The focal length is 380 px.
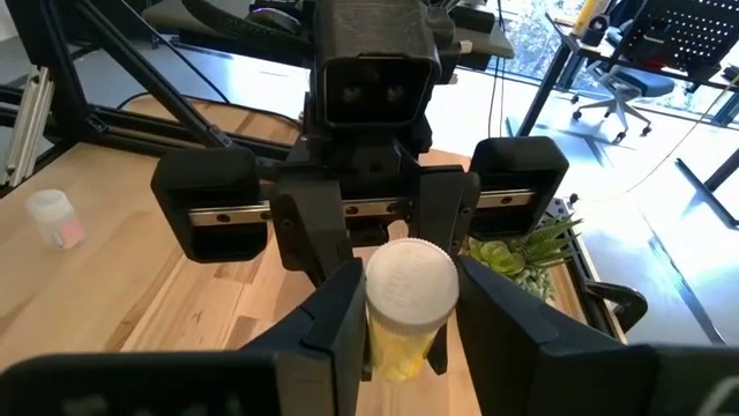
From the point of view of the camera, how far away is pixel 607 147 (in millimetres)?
2954

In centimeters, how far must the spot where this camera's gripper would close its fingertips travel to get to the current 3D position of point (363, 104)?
8.5

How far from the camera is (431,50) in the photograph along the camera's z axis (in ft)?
0.48

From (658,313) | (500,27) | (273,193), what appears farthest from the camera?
(658,313)

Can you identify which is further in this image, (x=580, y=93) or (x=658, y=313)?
(x=580, y=93)

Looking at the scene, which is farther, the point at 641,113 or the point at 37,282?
the point at 641,113

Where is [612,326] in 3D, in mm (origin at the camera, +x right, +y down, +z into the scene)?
(287, 143, 450)

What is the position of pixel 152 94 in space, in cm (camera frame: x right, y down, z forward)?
(-28.7, -14.7, 47.5)

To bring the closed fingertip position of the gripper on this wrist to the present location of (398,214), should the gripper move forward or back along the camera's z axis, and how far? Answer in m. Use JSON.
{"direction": "forward", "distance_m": 0.080}

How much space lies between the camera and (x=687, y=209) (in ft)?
8.14

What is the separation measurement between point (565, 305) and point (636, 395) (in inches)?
19.32

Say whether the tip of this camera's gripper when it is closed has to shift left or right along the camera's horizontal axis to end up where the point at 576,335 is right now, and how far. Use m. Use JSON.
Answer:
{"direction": "right", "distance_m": 0.023}

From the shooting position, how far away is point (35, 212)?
37.0 centimetres

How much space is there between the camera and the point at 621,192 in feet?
8.15

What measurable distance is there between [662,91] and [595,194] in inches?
55.69

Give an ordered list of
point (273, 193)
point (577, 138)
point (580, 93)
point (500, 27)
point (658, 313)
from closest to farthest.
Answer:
1. point (273, 193)
2. point (500, 27)
3. point (658, 313)
4. point (577, 138)
5. point (580, 93)

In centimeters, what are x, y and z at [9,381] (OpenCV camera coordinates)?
(-3.4, 1.6, 3.5)

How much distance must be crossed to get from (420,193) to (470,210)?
1.03 inches

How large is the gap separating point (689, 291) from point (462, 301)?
240.8 centimetres

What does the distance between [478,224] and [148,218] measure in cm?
41.8

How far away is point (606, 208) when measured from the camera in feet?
7.56

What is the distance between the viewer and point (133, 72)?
1.503ft

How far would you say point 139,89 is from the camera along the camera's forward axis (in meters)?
0.66

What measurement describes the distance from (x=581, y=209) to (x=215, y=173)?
2.46 m

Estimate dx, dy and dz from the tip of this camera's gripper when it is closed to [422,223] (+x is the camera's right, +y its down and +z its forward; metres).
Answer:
(0.009, -0.012, 0.048)

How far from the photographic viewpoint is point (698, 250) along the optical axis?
84.99 inches
